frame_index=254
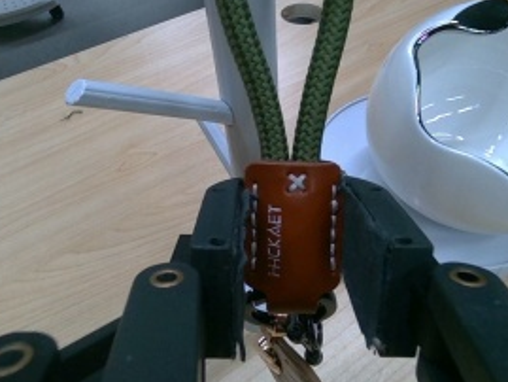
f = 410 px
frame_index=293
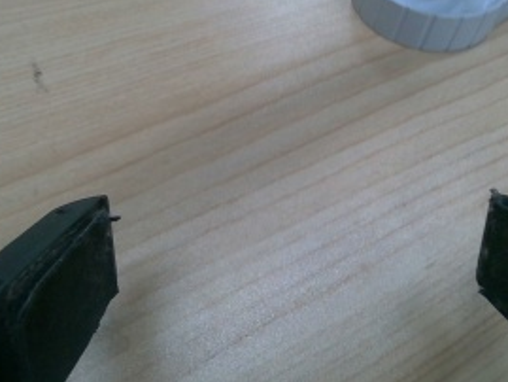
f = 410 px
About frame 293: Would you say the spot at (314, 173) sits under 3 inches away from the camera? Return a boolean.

false

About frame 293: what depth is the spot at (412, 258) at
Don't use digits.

five inches

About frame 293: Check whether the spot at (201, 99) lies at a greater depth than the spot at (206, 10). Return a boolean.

false

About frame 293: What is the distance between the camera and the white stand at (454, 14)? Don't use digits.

six inches

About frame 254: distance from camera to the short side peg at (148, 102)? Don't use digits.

four inches

